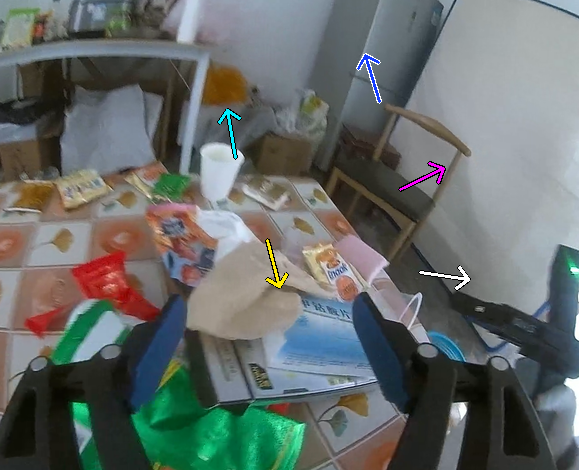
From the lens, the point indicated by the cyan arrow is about 1.53 m away.
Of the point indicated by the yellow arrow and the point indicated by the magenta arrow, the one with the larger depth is the point indicated by the magenta arrow.
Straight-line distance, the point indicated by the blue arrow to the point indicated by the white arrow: 1.45 m.
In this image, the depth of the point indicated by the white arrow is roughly 1.20 m.
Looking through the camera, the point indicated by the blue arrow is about 1.42 m away.
